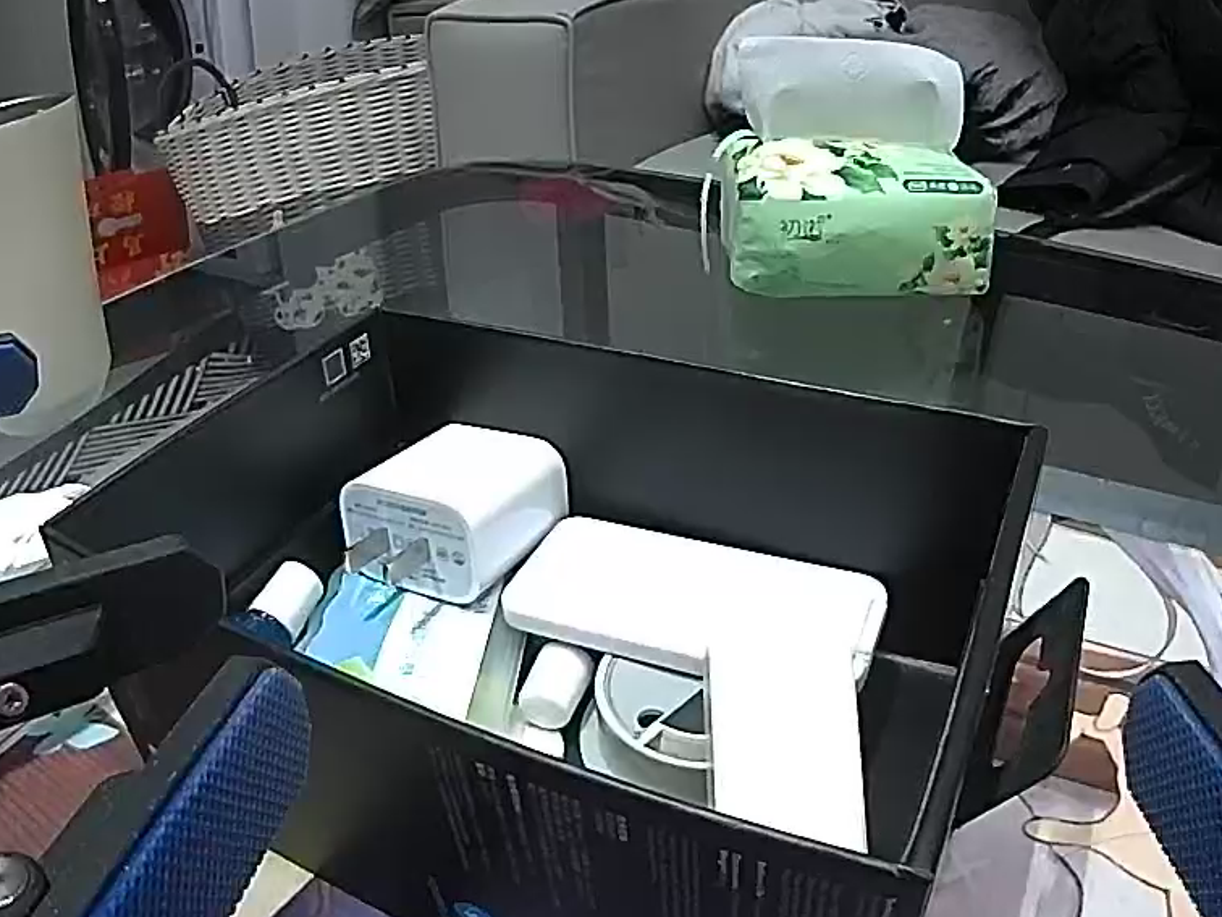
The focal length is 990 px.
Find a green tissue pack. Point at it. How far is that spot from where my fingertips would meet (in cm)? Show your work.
Where the fingertips would meet: pixel (725, 670), depth ≈ 12.9 cm
Green tissue pack: pixel (818, 214), depth ≈ 42.7 cm
Ahead = object depth − fingertip depth = 42.7 − 12.9 = 29.8 cm
Right of the fingertips ≈ 4.3 cm
Down from the fingertips ≈ -11.6 cm
Distance = √(ahead² + right² + down²) = √(29.8² + 4.3² + (-11.6)²) = 32.3 cm
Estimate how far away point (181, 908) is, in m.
0.073
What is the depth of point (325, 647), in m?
0.213
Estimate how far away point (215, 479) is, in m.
0.209
